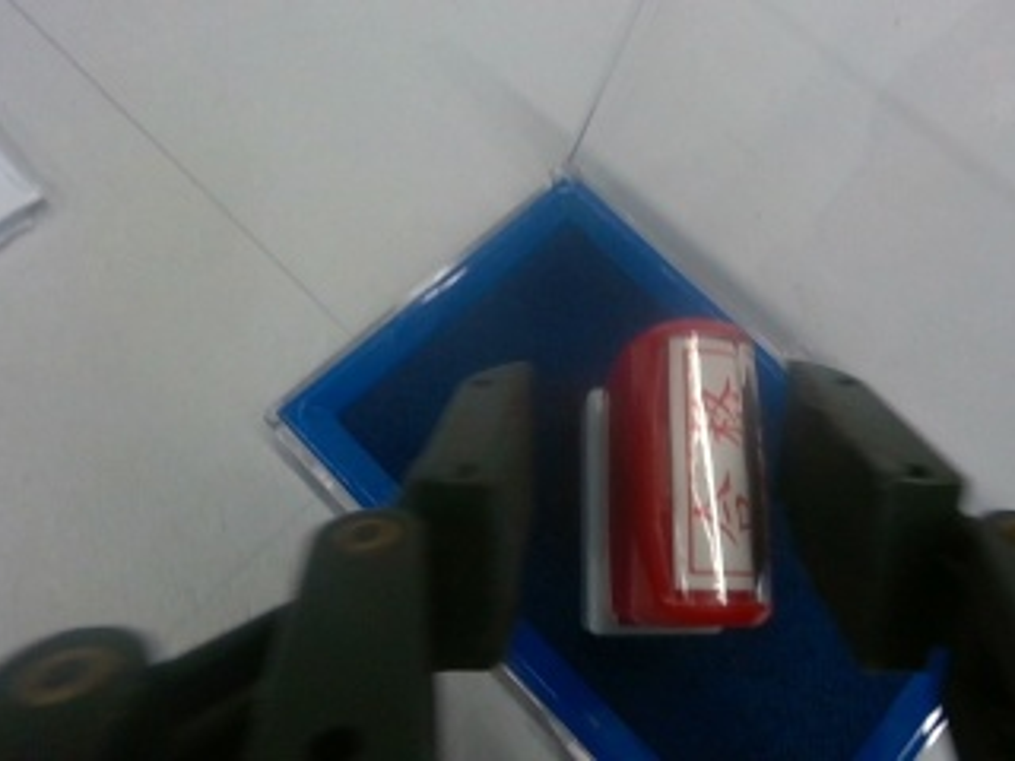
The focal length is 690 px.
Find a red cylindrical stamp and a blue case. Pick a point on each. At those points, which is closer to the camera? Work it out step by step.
Red cylindrical stamp: pixel (686, 458), depth ~ 8.8 cm
Blue case: pixel (762, 692), depth ~ 13.0 cm
Comparison: 8.8 < 13.0
Closer: red cylindrical stamp
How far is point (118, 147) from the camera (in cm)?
16.8
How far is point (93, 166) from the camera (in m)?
0.166
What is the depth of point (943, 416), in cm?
16.8
